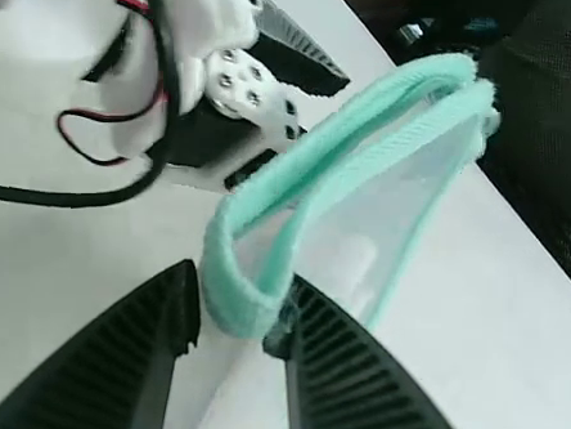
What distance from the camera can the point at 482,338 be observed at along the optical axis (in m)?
0.470

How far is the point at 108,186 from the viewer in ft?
1.130

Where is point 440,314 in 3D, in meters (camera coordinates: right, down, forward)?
(0.116, 0.075, 0.458)

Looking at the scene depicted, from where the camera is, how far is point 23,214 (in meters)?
0.308

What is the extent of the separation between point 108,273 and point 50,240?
3.7 cm

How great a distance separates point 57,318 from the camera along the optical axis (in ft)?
0.983

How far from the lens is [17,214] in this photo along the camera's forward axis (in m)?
0.306

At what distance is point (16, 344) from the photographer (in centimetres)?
28.4

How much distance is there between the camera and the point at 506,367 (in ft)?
1.544

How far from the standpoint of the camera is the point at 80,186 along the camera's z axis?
0.334 m

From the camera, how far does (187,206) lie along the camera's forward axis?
369 millimetres

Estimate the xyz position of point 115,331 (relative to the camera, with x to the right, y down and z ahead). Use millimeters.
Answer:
(-32, 22, 110)

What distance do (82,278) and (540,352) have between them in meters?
0.370

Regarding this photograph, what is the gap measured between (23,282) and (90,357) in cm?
22.0

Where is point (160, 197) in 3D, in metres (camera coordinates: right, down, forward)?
(-0.079, -0.010, 0.361)

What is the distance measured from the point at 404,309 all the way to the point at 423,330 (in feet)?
0.065

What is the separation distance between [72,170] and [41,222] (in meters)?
0.038
